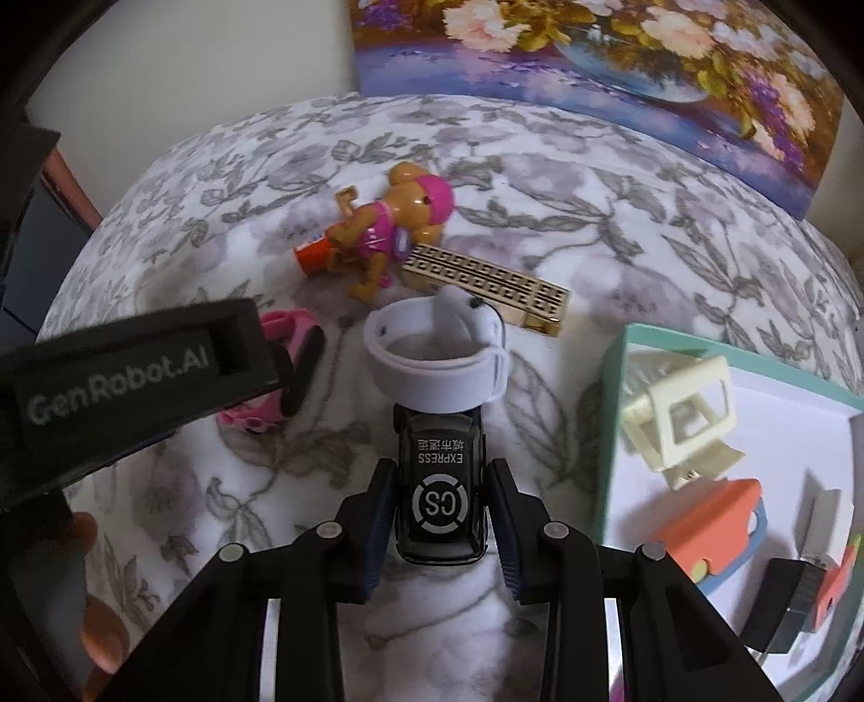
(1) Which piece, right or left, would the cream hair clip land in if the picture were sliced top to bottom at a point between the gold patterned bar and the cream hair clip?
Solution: right
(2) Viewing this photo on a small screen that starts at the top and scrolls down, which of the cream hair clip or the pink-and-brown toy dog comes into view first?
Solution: the pink-and-brown toy dog
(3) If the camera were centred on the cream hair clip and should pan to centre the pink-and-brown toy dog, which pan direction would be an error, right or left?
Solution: right
